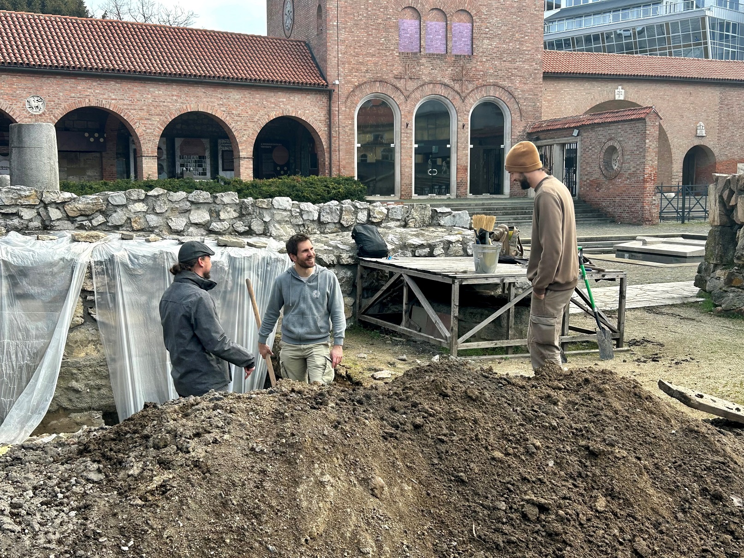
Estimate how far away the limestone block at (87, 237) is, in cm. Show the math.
Edges: (71, 236), (106, 236)
Physical span ≈ 36.2 cm
Span in the image = 106 - 71 = 35 px
Focal length ≈ 720 px
Distance from the camera = focal length * physical span / span in the image = 720 * 36.2 / 35 = 744.7 cm
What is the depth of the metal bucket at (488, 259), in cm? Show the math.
Edges: (486, 244), (486, 273)
Physical span ≈ 28.5 cm
Span in the image = 273 - 244 = 29 px
Distance from the camera = focal length * physical span / span in the image = 720 * 28.5 / 29 = 707.6 cm
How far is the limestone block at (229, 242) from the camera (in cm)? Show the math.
Edges: (216, 240), (246, 242)
Physical span ≈ 31.8 cm
Span in the image = sqrt((246 - 216)^2 + (242 - 240)^2) = 30 px
Distance from the camera = focal length * physical span / span in the image = 720 * 31.8 / 30 = 763.2 cm
